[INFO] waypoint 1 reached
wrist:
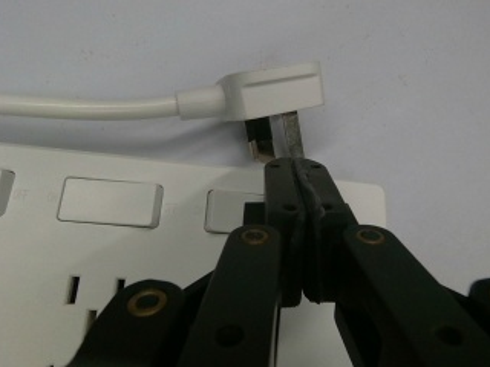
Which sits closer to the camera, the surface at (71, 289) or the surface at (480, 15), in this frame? the surface at (71, 289)
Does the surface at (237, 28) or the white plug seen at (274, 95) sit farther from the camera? the surface at (237, 28)
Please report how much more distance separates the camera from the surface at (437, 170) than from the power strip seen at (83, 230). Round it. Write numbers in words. four centimetres
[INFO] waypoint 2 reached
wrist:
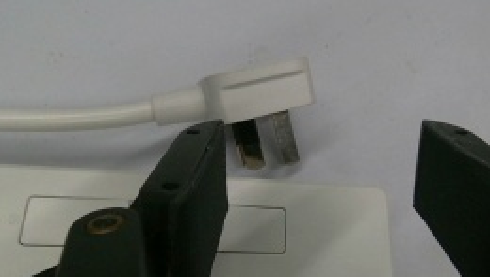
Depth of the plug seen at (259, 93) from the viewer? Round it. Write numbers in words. thirteen centimetres
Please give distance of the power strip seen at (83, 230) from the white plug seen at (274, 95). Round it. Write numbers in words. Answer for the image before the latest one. seven centimetres
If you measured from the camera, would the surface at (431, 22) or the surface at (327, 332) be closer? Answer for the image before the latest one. the surface at (327, 332)
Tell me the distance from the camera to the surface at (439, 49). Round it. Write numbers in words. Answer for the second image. eighteen centimetres
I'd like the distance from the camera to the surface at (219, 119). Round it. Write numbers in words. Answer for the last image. twelve centimetres
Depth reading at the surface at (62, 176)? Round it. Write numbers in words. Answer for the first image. eleven centimetres
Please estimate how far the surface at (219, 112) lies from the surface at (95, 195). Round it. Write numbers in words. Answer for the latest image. four centimetres
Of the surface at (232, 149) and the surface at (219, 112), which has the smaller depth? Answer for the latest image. the surface at (219, 112)
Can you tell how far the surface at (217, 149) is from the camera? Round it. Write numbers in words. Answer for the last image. nine centimetres
